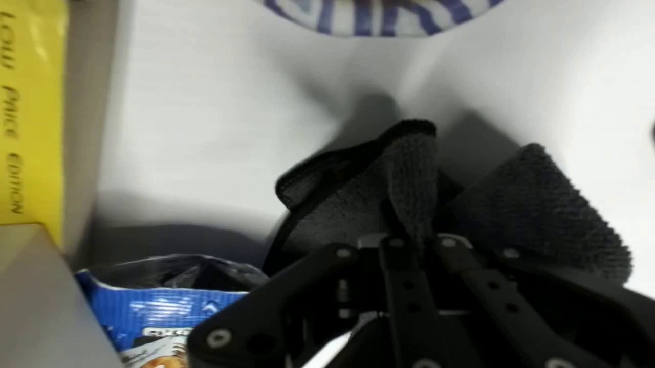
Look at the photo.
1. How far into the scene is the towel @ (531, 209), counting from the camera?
Its depth is about 15.6 cm.
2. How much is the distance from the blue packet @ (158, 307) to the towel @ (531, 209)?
roughly 17.3 cm
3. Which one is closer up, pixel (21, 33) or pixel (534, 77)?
Pixel (21, 33), it seems.
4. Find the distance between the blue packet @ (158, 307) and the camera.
Roughly 17.7 cm.
